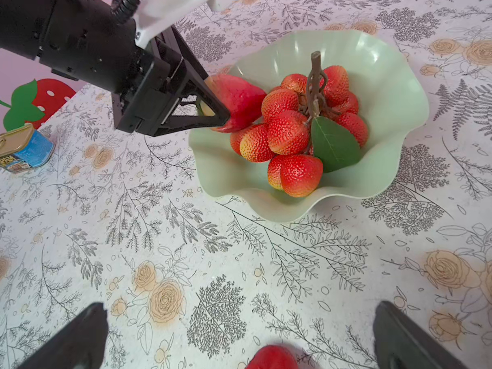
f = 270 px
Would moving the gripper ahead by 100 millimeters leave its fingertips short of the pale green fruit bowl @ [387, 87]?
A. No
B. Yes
B. Yes
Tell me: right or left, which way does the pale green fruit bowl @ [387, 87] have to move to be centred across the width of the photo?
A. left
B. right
A. left
